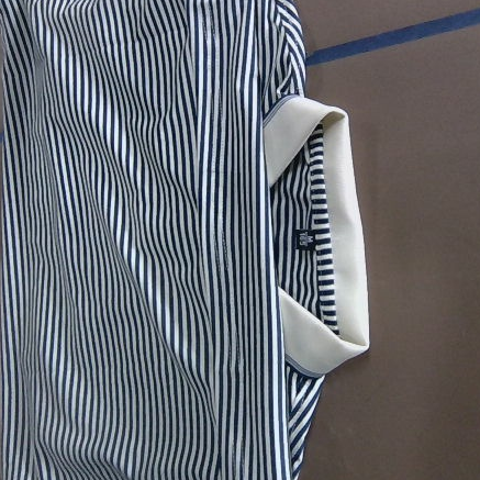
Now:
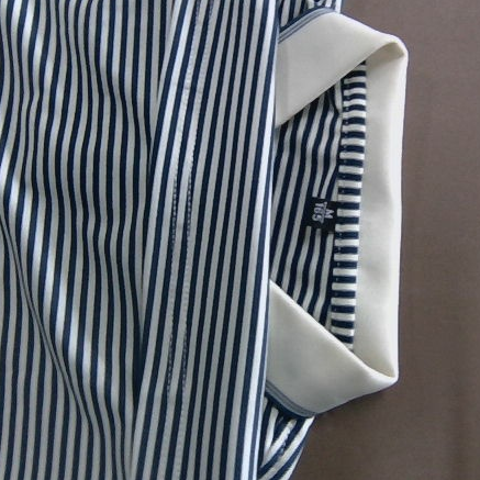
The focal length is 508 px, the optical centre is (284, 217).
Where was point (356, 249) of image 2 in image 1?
[331, 261]
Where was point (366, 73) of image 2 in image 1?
[322, 134]
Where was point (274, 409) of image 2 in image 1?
[294, 373]
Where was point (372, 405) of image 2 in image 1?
[363, 366]
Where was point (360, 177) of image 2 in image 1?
[326, 210]
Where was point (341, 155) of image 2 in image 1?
[312, 197]
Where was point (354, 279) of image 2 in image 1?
[332, 281]
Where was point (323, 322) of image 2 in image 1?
[318, 312]
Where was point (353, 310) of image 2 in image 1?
[334, 303]
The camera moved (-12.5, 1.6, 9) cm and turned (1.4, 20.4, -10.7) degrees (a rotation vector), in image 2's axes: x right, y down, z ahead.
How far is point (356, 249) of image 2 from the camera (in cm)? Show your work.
Match in image 1: (331, 261)
Lens distortion: small
Without the rotation = (331, 261) rotated by (-1.4, -20.4, 10.7) degrees = (137, 266)
Disparity in x = 137 - 356 = -219 px
Pixels from centre = 137 - 284 = -147 px
Depth = (focal length × move right - pixels from centre × move ahead) / disparity = (508 × (-12.5) - (-147) × 9) / (-219) = (-6350 - (-1323)) / (-219) = -5027 / (-219) = 23.0 cm
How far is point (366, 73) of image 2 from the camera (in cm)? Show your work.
Match in image 1: (322, 134)
Lens distortion: small
Without the rotation = (322, 134) rotated by (-1.4, -20.4, 10.7) degrees = (153, 136)
Disparity in x = 153 - 366 = -213 px
Pixels from centre = 153 - 284 = -131 px
Depth = (focal length × move right - pixels from centre × move ahead) / disparity = (508 × (-12.5) - (-131) × 9) / (-213) = (-6350 - (-1179)) / (-213) = -5171 / (-213) = 24.3 cm
